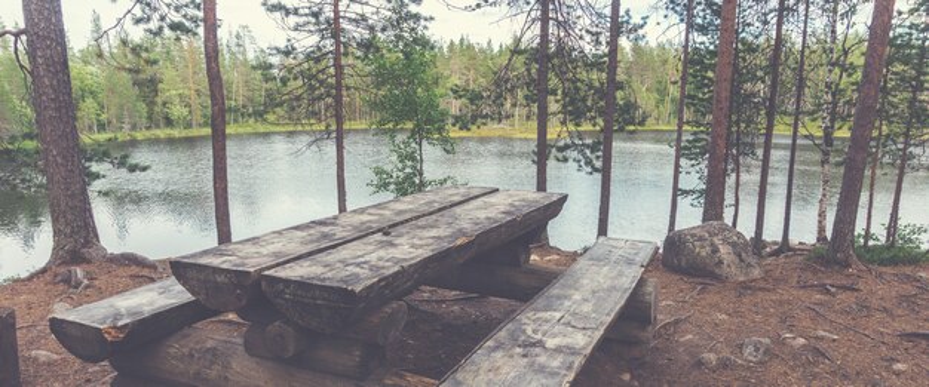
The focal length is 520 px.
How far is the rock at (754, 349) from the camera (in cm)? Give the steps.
Edge pixels: (740, 347), (771, 347)
Physical size ~ 29.0 cm
Size in the image = 771 - 740 = 31 px
Depth = focal length * physical size / size in the image = 520 * 29.0 / 31 = 486.5 cm
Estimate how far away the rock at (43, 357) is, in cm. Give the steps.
Edge pixels: (28, 353), (60, 359)
Physical size ~ 30.2 cm
Size in the image = sqrt((60 - 28)**2 + (359 - 353)**2) = 33 px
Depth = focal length * physical size / size in the image = 520 * 30.2 / 33 = 475.9 cm
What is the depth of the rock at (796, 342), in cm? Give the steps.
Edge pixels: (781, 335), (807, 344)
Physical size ~ 26.9 cm
Size in the image = sqrt((807 - 781)**2 + (344 - 335)**2) = 28 px
Depth = focal length * physical size / size in the image = 520 * 26.9 / 28 = 499.6 cm
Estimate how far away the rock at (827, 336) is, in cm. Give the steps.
Edge pixels: (812, 333), (839, 338)
Physical size ~ 27.6 cm
Size in the image = sqrt((839 - 812)**2 + (338 - 333)**2) = 27 px
Depth = focal length * physical size / size in the image = 520 * 27.6 / 27 = 531.6 cm
